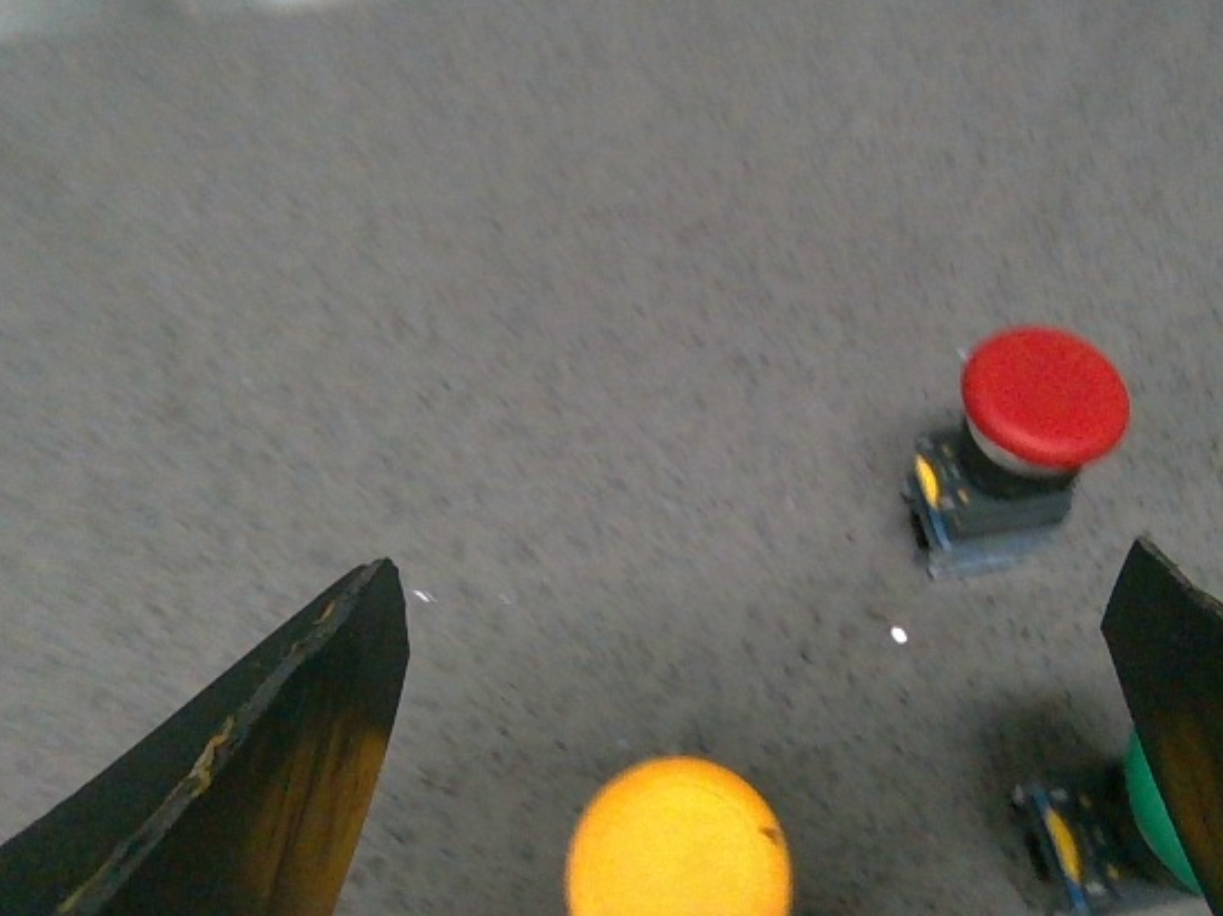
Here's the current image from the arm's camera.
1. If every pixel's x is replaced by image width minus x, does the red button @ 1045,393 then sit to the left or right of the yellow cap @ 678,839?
Left.
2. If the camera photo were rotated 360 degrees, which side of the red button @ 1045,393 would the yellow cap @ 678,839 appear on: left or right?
Left.
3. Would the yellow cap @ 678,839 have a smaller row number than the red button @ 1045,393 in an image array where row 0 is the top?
No.
